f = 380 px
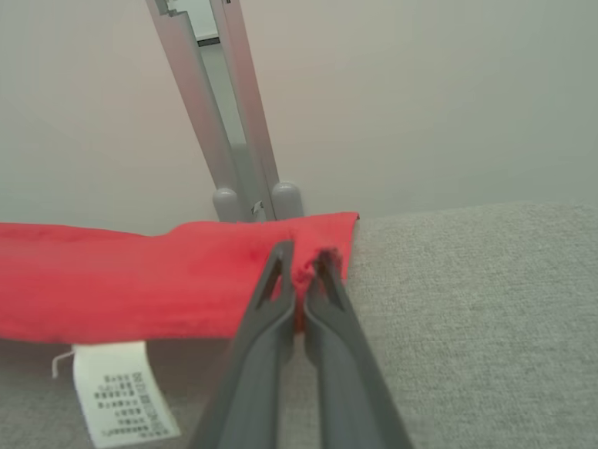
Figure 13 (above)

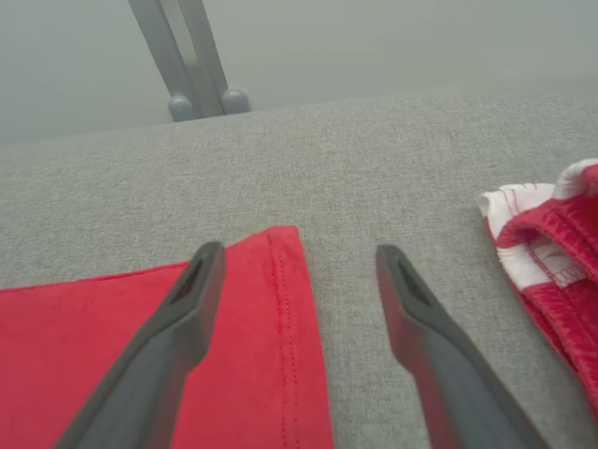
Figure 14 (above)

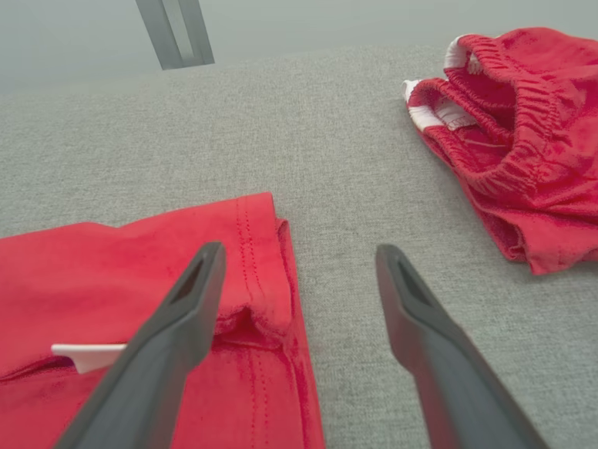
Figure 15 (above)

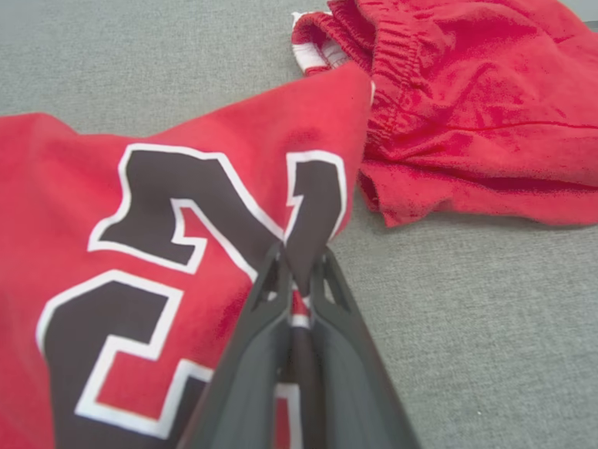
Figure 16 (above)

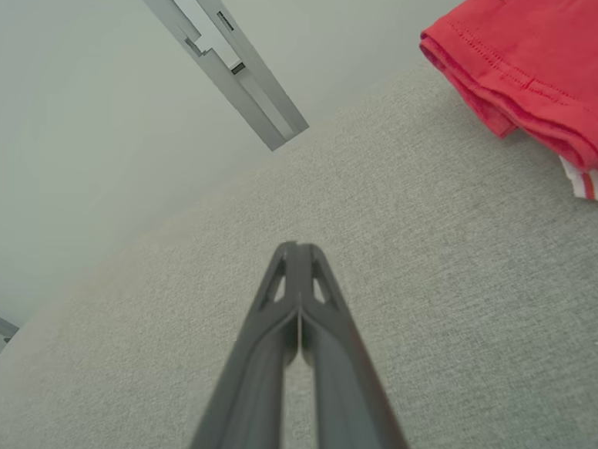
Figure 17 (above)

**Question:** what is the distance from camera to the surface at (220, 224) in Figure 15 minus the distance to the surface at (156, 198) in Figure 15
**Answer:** Approximately -1.7 inches.

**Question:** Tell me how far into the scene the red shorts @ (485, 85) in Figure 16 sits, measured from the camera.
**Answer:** 6.8 inches or so.

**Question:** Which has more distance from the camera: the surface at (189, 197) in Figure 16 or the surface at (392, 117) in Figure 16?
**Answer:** The surface at (392, 117) in Figure 16 is farther.

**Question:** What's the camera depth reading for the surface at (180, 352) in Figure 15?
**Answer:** 2.9 inches.

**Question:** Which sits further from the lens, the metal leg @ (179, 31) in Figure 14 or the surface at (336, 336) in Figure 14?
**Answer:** It's the metal leg @ (179, 31) in Figure 14.

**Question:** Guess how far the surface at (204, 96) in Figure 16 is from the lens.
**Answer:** Approximately 8.5 inches.

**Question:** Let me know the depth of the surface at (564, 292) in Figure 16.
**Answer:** 6.4 inches from the camera.

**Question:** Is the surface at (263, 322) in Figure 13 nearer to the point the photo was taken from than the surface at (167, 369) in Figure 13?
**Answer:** Yes

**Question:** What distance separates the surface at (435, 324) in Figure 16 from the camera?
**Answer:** That's 6.1 inches.

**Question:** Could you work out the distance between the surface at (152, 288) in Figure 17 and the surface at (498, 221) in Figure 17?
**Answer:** roughly 12.6 inches

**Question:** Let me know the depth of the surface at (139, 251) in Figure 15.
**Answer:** I'd estimate 6.9 inches.

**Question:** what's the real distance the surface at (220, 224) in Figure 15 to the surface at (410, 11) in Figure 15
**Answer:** Approximately 23.2 inches.

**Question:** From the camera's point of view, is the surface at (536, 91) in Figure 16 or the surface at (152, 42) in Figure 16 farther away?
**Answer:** Farther: the surface at (152, 42) in Figure 16

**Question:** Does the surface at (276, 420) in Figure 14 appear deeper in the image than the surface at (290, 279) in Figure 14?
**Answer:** No

